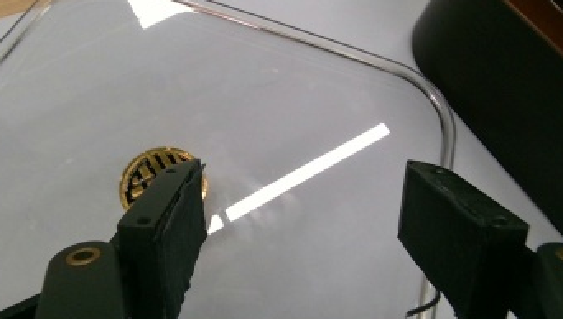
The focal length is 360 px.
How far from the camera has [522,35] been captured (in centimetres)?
16.3

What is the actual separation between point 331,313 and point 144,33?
0.620ft

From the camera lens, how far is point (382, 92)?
21.6 cm

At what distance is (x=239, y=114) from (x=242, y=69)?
3.1 cm

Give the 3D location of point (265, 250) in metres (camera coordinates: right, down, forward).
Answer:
(-0.008, 0.044, 0.169)

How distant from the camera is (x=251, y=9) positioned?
23.5cm

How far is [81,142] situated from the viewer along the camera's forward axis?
0.597ft

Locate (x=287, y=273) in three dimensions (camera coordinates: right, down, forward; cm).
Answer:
(0.3, 5.4, 16.6)

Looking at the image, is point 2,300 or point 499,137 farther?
point 499,137

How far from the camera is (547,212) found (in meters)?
0.188

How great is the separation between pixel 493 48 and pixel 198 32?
0.163 metres

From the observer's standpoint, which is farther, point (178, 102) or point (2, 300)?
point (178, 102)

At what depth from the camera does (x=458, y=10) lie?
0.190 meters

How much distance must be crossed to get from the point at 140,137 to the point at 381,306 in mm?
146

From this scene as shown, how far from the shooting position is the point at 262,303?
0.160 meters

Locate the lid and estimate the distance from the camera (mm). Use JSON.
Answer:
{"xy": [285, 92], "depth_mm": 208}

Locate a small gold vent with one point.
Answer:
[152, 170]

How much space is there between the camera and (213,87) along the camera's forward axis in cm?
20.4

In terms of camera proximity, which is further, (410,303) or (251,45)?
(251,45)
